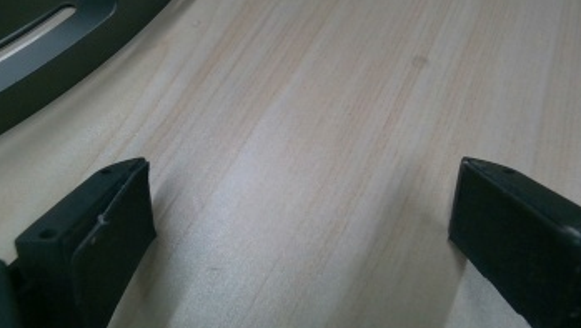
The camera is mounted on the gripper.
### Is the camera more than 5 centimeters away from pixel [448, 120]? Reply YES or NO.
YES

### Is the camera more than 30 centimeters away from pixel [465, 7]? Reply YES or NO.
NO

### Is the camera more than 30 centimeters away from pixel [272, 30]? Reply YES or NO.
NO

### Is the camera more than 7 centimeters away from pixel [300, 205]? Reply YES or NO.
YES

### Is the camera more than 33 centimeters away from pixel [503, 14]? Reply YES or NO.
NO

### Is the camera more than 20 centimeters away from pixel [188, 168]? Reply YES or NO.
NO

